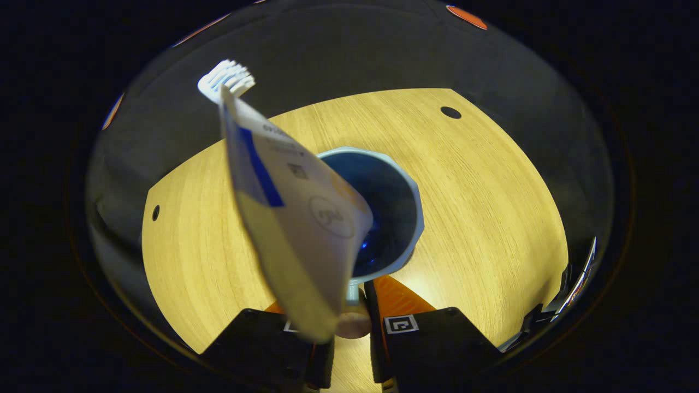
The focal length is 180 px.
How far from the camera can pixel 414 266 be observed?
0.701 ft

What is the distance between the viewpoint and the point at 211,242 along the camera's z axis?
0.265 m

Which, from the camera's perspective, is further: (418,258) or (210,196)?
(210,196)

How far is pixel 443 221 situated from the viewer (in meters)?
0.237

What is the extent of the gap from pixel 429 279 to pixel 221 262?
36.1 centimetres

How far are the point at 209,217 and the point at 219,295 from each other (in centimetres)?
18.7

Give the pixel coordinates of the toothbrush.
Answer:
(226, 79)

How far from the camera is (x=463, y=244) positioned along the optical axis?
0.738ft

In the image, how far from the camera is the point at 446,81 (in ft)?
0.912

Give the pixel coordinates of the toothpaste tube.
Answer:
[295,212]

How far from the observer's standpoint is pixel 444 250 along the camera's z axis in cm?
22.3

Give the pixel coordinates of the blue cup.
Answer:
[403, 219]

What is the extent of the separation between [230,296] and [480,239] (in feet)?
1.517

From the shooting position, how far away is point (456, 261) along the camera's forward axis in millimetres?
218

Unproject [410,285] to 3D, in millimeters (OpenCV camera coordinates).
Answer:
(87, 134, 204)

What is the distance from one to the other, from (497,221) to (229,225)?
49.5cm

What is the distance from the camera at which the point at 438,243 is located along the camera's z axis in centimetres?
22.6

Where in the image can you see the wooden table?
(491, 207)

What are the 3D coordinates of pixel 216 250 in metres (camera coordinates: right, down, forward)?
(-0.258, 0.114, 0.258)
